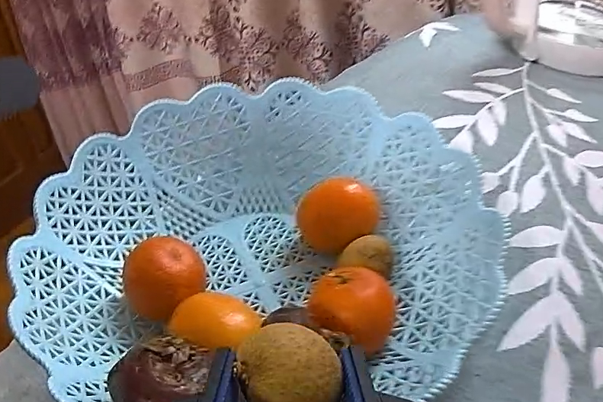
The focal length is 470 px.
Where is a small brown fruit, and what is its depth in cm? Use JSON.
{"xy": [367, 255], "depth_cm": 21.1}
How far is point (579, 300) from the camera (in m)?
0.198
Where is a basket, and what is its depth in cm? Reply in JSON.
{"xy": [216, 164], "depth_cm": 27.3}
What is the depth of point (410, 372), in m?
0.161
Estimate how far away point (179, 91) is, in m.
1.172
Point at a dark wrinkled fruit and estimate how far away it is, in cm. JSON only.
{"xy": [156, 377], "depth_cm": 14.0}
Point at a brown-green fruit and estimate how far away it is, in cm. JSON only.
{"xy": [290, 378], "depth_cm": 10.5}
